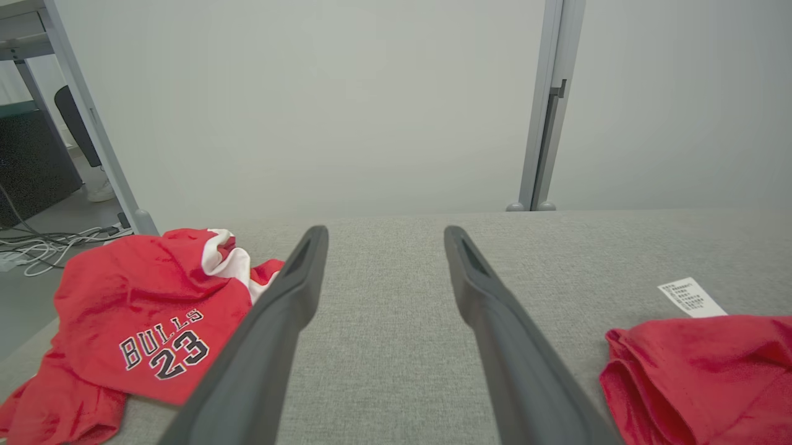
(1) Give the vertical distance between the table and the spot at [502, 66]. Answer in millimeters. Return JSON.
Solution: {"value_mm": 175}
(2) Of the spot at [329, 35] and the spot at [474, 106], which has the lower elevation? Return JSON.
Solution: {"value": "spot at [474, 106]"}
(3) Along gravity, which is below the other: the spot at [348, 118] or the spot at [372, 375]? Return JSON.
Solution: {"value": "spot at [372, 375]"}
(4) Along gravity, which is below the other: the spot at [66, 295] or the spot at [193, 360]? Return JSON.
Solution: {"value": "spot at [193, 360]"}
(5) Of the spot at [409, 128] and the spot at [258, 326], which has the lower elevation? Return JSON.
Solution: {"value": "spot at [409, 128]"}
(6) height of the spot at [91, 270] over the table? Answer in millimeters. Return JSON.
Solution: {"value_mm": 58}
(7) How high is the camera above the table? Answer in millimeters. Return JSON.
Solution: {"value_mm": 181}
